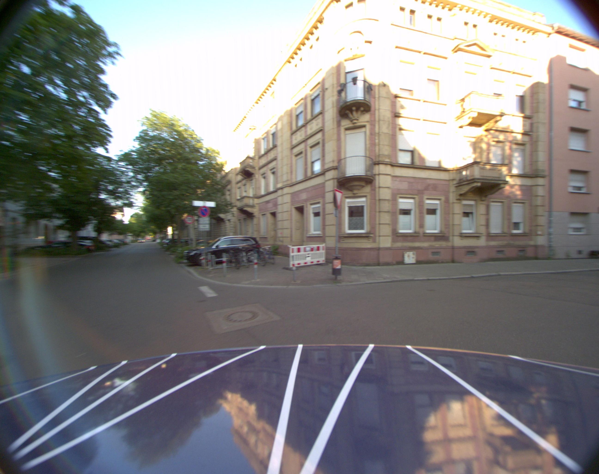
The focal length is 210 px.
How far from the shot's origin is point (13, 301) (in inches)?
234

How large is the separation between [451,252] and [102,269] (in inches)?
764

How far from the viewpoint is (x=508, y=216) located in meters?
12.5

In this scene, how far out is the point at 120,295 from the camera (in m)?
6.51

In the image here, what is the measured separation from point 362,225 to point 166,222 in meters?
37.3

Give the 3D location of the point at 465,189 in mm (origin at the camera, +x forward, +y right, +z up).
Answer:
(10932, 8556, 2604)

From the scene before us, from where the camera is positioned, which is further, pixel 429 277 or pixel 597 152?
pixel 597 152

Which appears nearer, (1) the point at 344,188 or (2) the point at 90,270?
(1) the point at 344,188

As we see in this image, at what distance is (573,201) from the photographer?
44.5 ft

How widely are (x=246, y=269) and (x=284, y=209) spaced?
588cm

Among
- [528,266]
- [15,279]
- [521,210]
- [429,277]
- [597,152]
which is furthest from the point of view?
[597,152]

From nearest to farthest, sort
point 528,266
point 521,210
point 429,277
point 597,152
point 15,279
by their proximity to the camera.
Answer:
point 429,277 < point 15,279 < point 528,266 < point 521,210 < point 597,152

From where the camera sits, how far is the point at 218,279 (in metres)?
8.85

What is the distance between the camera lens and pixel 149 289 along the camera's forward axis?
23.4 feet

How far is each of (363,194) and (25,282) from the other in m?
15.1

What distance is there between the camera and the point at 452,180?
11.4m

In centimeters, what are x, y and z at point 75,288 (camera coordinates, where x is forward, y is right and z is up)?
(738, -791, -174)

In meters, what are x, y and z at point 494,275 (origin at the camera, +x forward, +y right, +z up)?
(9.24, 8.53, -1.56)

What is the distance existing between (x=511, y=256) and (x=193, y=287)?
55.9 ft

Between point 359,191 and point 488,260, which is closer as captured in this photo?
point 359,191

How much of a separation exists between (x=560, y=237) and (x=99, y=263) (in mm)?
30876

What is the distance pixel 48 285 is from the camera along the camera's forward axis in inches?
319

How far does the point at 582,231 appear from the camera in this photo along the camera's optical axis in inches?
557
